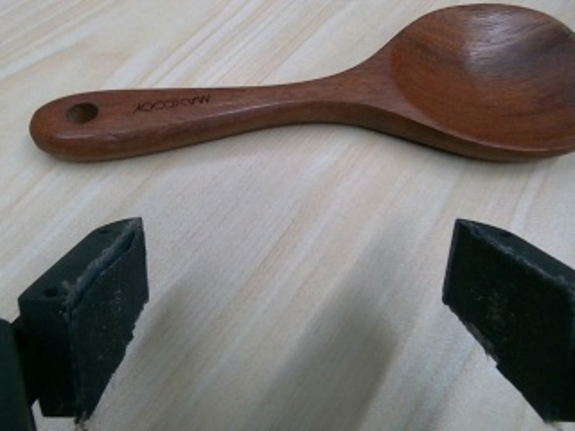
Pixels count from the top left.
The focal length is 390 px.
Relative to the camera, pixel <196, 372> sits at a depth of 10.5 cm.
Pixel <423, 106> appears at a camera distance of 14.3 cm.
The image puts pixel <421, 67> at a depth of 15.4 cm.
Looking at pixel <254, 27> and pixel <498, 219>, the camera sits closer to pixel <498, 219>.
